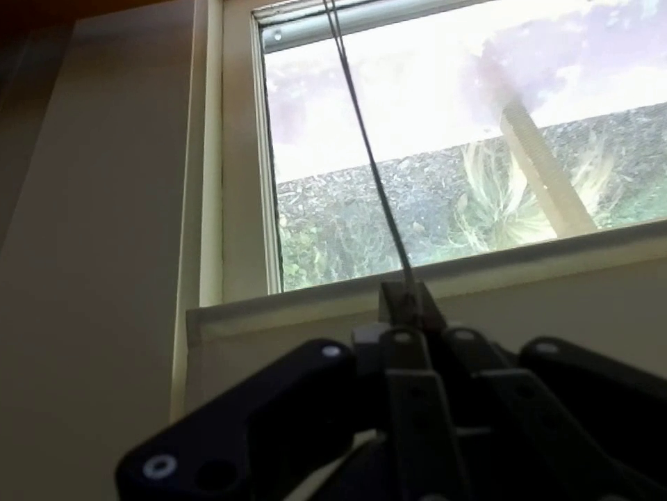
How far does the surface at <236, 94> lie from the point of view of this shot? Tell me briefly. Roughly 57.4 centimeters.
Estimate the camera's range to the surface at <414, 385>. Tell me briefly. 10.1 centimeters.
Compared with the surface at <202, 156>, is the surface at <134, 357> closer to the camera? yes
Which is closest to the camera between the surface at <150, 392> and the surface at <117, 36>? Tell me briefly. The surface at <150, 392> is nearer.
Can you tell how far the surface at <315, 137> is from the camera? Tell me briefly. Depth: 56.6 centimeters.
